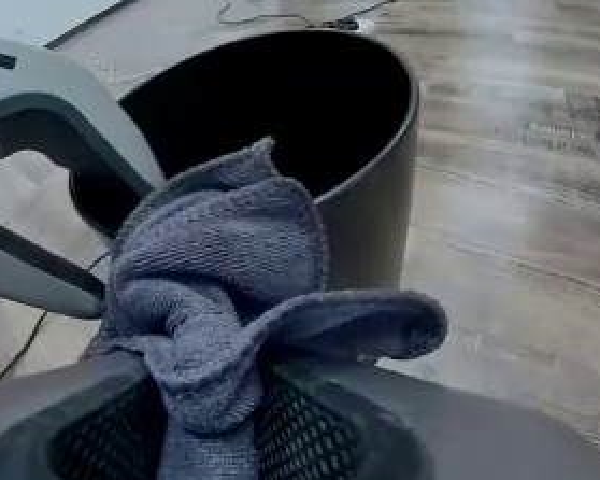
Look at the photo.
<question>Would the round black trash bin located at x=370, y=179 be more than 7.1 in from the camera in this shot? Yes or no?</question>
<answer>no</answer>
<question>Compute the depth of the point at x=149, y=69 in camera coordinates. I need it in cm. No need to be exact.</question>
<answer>about 100 cm</answer>
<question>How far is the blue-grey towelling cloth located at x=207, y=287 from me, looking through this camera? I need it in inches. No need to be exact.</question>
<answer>about 4 in</answer>
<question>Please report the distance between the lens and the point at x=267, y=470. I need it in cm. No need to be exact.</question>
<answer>about 10 cm</answer>
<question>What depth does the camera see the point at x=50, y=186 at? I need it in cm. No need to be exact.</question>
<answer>about 62 cm</answer>
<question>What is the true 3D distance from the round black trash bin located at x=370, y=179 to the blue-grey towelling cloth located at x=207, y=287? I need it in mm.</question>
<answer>about 75 mm</answer>
